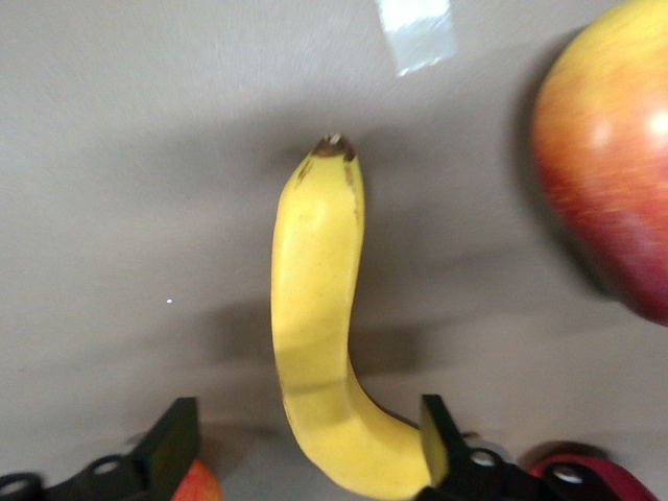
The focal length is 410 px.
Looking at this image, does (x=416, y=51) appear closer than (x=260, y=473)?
Yes

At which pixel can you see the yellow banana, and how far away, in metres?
[313, 293], 0.158 metres

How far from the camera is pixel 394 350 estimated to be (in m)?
0.205

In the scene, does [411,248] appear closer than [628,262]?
No

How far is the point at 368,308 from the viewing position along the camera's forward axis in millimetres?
196

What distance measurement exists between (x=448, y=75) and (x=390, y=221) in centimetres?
6.3

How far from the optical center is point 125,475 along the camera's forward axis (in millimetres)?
102

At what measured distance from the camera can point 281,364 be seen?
0.546 feet

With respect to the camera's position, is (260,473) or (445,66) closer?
(445,66)

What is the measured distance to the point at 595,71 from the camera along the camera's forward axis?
0.408 feet

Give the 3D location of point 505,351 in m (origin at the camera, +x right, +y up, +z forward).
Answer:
(0.086, -0.049, 0.205)

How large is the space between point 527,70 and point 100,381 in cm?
25.0

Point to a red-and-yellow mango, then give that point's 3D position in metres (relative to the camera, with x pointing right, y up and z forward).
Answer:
(616, 156), at (0.087, 0.031, 0.125)

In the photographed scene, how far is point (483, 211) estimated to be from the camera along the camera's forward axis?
0.583 ft

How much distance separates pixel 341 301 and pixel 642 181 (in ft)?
0.354

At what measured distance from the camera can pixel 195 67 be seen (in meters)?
0.157

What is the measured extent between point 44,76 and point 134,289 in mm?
95

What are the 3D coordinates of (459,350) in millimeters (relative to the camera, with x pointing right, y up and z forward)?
(62, -48, 205)

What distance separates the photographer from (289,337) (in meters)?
0.162
